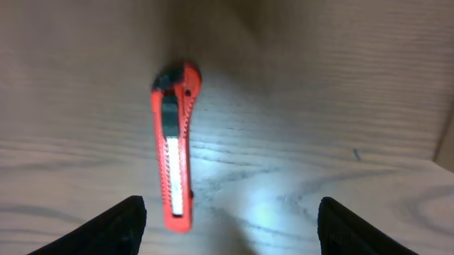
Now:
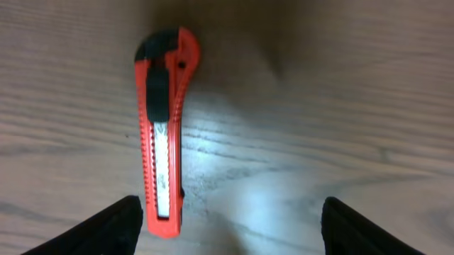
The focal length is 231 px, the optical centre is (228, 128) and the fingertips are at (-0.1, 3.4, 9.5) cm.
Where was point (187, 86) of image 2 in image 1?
[192, 108]
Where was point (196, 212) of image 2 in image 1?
[204, 209]
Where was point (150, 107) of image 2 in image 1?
[164, 126]
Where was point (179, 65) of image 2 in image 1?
[186, 93]
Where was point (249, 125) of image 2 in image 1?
[244, 136]
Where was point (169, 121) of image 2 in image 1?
[179, 136]
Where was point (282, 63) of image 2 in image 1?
[268, 86]
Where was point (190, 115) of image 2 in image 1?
[195, 130]
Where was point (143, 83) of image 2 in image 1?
[158, 108]
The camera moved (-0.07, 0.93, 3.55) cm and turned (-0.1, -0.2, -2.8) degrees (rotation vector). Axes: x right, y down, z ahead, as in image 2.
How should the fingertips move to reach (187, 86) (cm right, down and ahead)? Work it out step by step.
Same point in image 1: (192, 108)
Lens distortion: small
Corrected for the turn = (192, 108) rotated by (0.1, 0.2, 2.8) degrees = (194, 106)
Parallax in y = 106 − 86 = 20 px
Pixels from centre = 106 − 128 = -22 px
Depth = (focal length × move down − pixels from centre × move ahead) / parallax = (231 × 0.93 − (-22) × 3.55) / 20 = (214.83 − (-78.1)) / 20 = 292.93 / 20 = 14.6 cm
Right of the camera = (x − centre x) × depth / focal length = (187 − 228) × 14.6 / 231 = -2.6 cm
Down from the camera = (y − centre y) × depth / focal length = (86 − 128) × 14.6 / 231 = -2.7 cm
Offset = (right, down, depth) − fingertips = (-2.6, -2.7, 14.6) − (-0.1, 3.4, 9.5) = (-2.5, -6.1, 5.1) cm
Is that point where the fingertips would close? no
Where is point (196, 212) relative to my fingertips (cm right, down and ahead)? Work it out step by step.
Same point in image 1: (204, 209)
Lens distortion: small
Corrected for the turn = (204, 209) rotated by (0.1, 0.2, 2.8) degrees = (201, 207)
Parallax in x = 201 − 196 = 5 px, too small to triangulate
Depth ≈ 18.0 cm
Right of the camera = (x − centre x) × depth / focal length = (196 − 228) × 18.0 / 231 = -2.5 cm
Down from the camera = (y − centre y) × depth / focal length = (212 − 128) × 18.0 / 231 = 6.5 cm
Offset = (right, down, depth) − fingertips = (-2.5, 6.5, 18.0) − (-0.1, 3.4, 9.5) = (-2.4, 3.1, 8.5) cm
Is that point where the fingertips would close? no
